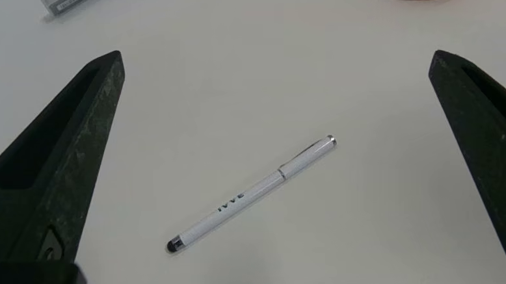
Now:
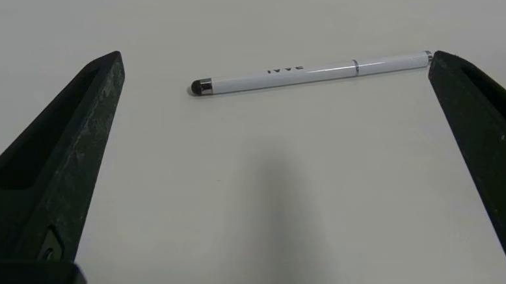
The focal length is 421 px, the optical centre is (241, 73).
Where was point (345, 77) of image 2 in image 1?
[278, 184]
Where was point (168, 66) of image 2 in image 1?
[143, 234]
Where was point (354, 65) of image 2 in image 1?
[280, 175]
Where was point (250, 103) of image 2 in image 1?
[215, 242]
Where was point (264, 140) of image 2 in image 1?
[235, 272]
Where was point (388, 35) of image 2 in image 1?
[298, 127]
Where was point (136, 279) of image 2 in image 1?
out of view
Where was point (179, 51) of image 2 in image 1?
[146, 215]
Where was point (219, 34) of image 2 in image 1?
[171, 184]
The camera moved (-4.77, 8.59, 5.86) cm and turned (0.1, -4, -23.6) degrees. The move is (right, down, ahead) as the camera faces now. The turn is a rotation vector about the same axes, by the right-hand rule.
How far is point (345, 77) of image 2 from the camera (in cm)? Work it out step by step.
Same point in image 1: (278, 184)
Lens distortion: small
Corrected for the turn = (278, 184) rotated by (-0.1, 4, 23.6) degrees = (259, 197)
Parallax in y = 197 − 77 = 120 px
Pixels from centre = 197 − 73 = 124 px
Depth = (focal length × move down − pixels from centre × move ahead) / parallax = (421 × 8.59 − 124 × 5.86) / 120 = (3616.39 − 726.64) / 120 = 2889.75 / 120 = 24.1 cm
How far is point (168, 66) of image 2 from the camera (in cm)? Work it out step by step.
Same point in image 1: (143, 234)
Lens distortion: small
Corrected for the turn = (143, 234) rotated by (-0.1, 4, 23.6) degrees = (118, 186)
Parallax in y = 186 − 66 = 120 px
Pixels from centre = 186 − 73 = 113 px
Depth = (focal length × move down − pixels from centre × move ahead) / parallax = (421 × 8.59 − 113 × 5.86) / 120 = (3616.39 − 662.18) / 120 = 2954.21 / 120 = 24.6 cm
